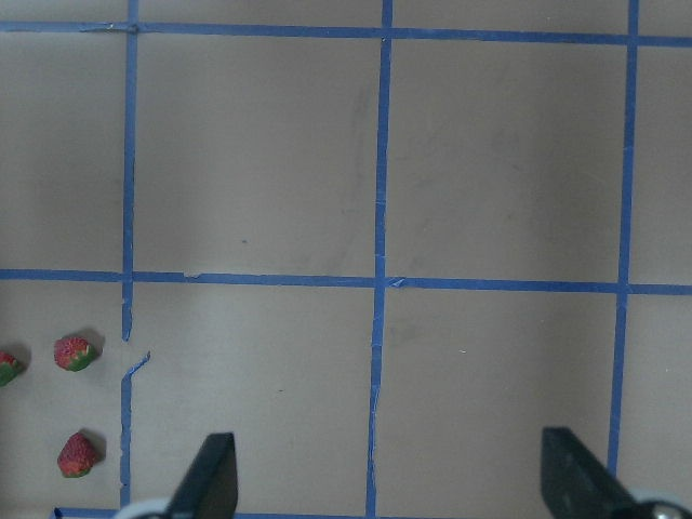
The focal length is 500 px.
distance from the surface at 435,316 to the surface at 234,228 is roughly 21.3 cm
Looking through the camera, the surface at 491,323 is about 48.9 cm away.
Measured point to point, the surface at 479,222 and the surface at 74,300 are 40.0 cm apart.
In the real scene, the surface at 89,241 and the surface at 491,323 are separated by 39.8 cm, point to point.
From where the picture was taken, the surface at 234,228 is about 48.5 cm away.
